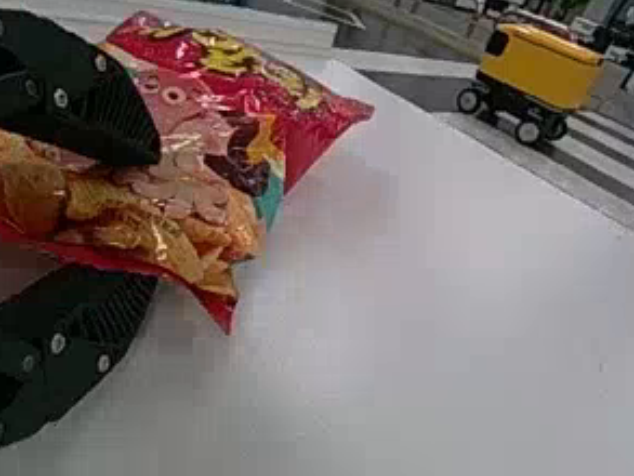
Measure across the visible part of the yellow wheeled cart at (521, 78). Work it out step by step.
True size ≈ 75.1 cm
Edges: (483, 58), (577, 107)
Apparent size = √((577 − 483)² + (107 − 58)²) = 106 px
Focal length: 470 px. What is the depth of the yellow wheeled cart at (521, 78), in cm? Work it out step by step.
Distance = focal length × true size ÷ apparent size = 470 × 75.1 ÷ 106 = 333.0 cm
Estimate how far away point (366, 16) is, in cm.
690.6
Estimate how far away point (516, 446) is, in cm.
18.1
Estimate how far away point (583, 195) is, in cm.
284.3
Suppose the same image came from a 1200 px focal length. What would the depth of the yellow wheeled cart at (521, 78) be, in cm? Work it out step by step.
Distance = focal length × true size ÷ apparent size = 1200 × 75.1 ÷ 106 = 850.2 cm
